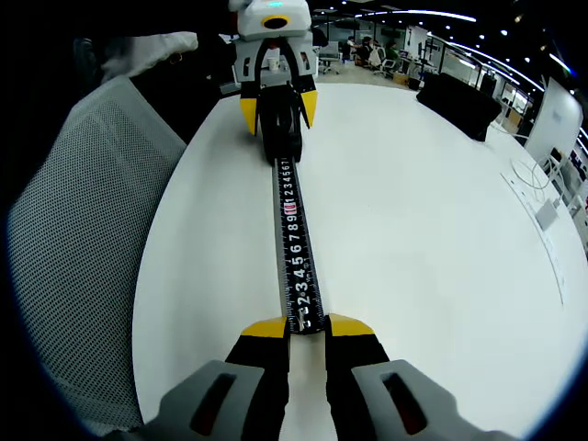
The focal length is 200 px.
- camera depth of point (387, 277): 13.9 cm
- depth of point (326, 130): 27.1 cm
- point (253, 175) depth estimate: 21.5 cm
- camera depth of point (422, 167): 21.7 cm
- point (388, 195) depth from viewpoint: 18.8 cm
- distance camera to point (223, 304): 13.2 cm
